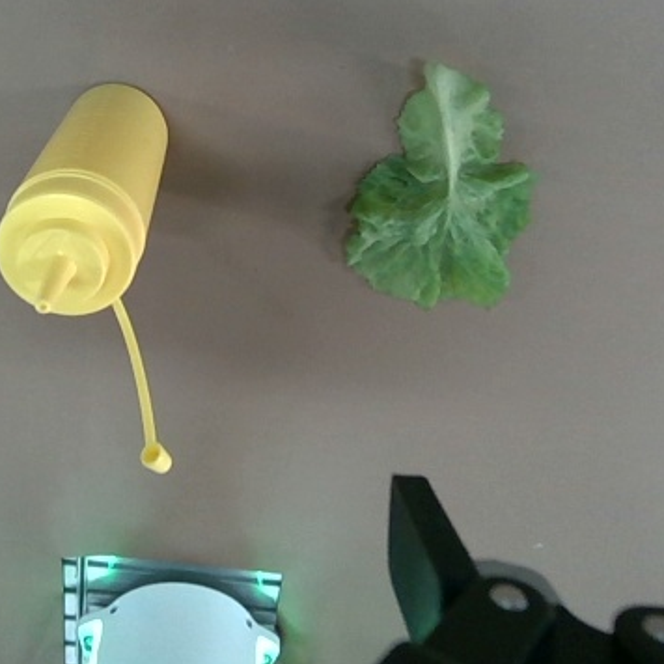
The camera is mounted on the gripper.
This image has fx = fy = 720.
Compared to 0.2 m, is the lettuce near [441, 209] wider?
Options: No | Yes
No
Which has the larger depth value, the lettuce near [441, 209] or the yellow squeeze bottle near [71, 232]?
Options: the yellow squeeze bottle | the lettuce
the lettuce
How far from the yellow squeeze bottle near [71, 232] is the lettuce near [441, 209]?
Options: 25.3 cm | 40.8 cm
25.3 cm
